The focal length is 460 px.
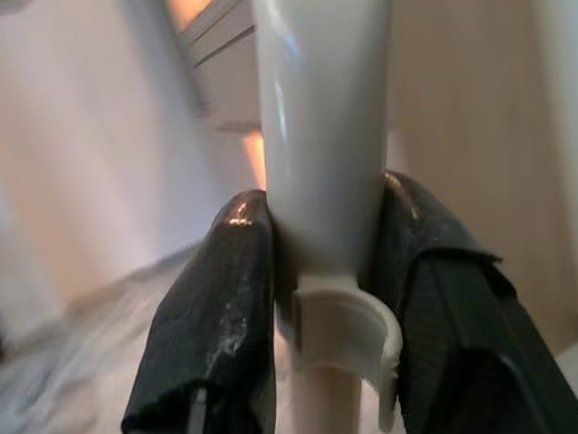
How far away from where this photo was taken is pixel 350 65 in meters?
0.069

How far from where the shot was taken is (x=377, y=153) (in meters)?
0.078

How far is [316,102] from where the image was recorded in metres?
0.072

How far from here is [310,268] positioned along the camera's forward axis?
79mm

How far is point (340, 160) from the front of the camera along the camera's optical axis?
0.075m

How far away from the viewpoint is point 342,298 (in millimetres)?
71

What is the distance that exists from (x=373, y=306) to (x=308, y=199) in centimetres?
2.0

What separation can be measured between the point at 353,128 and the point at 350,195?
0.011 meters

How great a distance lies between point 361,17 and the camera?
0.067 m

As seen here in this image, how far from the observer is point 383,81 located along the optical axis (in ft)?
0.241

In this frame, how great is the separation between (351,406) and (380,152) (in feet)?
0.192

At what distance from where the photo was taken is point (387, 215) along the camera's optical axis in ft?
0.244

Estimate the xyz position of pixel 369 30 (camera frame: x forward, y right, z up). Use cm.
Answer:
(6.8, 1.2, 2.8)

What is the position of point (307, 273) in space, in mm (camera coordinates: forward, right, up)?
(79, 3, -10)

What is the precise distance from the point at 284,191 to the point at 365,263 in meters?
0.018

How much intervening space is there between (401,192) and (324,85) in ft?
0.069

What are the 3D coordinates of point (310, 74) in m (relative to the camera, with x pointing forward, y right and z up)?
(0.070, 0.003, 0.022)
